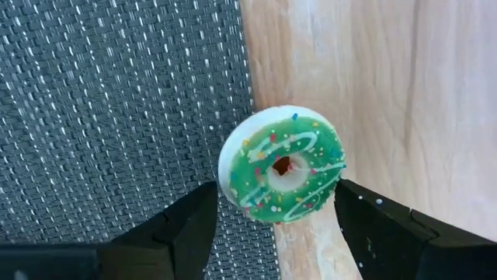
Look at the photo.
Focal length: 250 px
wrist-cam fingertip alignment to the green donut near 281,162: Right: 0.2 cm / up: 1.4 cm
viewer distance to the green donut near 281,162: 10.0 cm
